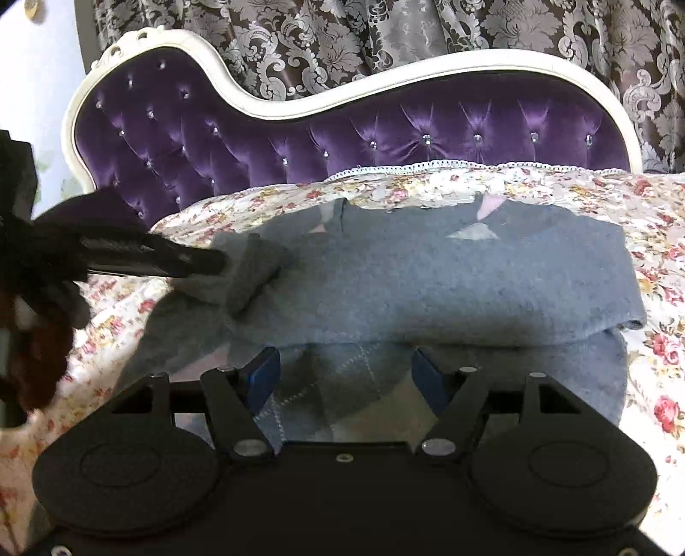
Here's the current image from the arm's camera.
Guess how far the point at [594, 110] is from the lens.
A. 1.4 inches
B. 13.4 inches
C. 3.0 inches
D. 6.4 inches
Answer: B.
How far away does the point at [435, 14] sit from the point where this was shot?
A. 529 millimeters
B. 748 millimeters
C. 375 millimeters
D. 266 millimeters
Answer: C.
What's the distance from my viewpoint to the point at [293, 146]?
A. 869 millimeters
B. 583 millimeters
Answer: B.
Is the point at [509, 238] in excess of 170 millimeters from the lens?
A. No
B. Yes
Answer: B.
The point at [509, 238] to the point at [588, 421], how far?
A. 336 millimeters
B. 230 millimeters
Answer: B.
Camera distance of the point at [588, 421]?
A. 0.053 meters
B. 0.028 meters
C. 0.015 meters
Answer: A.
